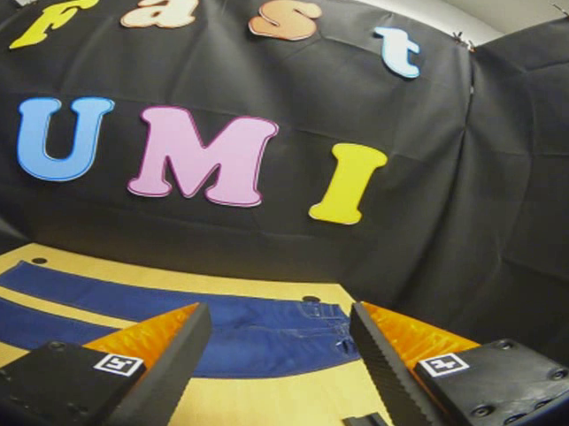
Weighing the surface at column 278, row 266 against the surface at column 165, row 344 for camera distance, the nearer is the surface at column 165, row 344.
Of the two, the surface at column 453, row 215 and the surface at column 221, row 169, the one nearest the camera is the surface at column 221, row 169.
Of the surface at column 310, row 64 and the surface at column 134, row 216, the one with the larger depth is the surface at column 134, row 216.
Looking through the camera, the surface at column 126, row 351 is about 78 millimetres away.
